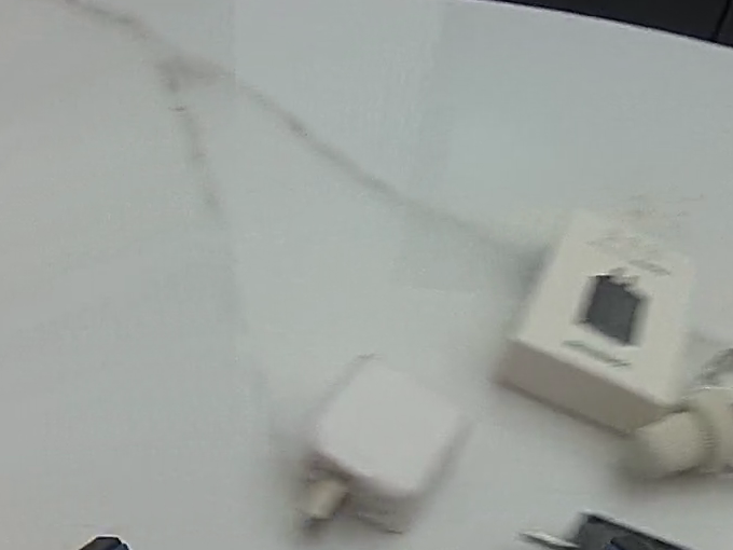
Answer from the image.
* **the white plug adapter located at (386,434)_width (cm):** 3.9
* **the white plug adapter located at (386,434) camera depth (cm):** 23.7
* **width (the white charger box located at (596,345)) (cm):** 5.5
